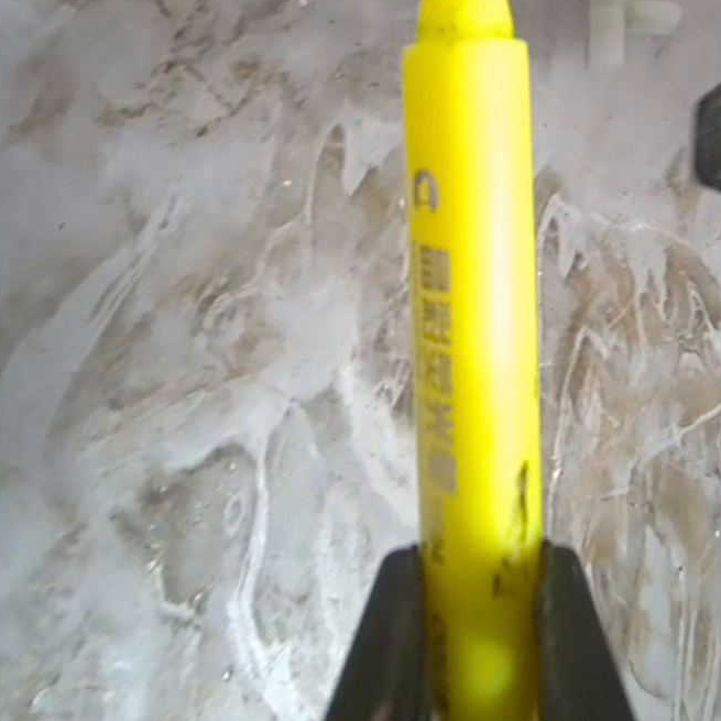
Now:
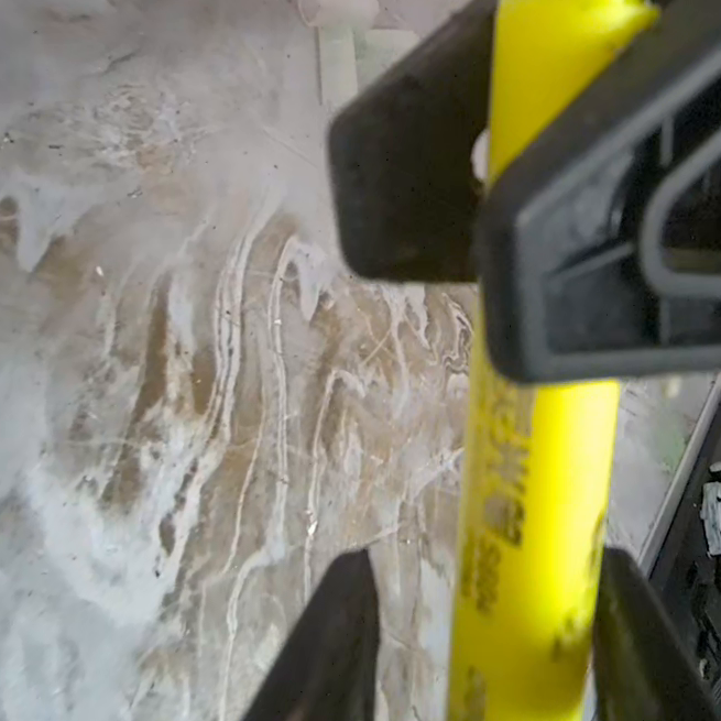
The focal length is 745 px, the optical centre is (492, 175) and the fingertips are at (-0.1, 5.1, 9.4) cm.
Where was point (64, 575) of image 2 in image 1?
[364, 468]
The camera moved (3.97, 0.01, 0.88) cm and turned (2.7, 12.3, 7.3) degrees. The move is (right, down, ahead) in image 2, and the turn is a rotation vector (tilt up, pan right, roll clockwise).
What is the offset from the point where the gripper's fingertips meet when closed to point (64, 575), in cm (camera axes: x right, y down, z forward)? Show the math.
Match in image 1: (364, 468)
Lens distortion: small
Without the rotation = (364, 468) rotated by (-2.7, -12.3, -7.3) degrees = (231, 554)
Disparity in x = 231 - 64 = 167 px
Pixels from centre = 231 - 492 = -261 px
Depth = (focal length * move right - pixels from centre * move ahead) / disparity = (745 * 3.97 - (-261) * 0.88) / 167 = (2957.65 - (-229.68)) / 167 = 3187.33 / 167 = 19.1 cm
Right of the camera: about -11.0 cm
Down from the camera: about 9.6 cm
Offset = (right, down, depth) - fingertips = (-11.0, 9.6, 19.1) - (-0.1, 5.1, 9.4) = (-10.9, 4.5, 9.7) cm
If I closed now, would that point be between the fingertips? no
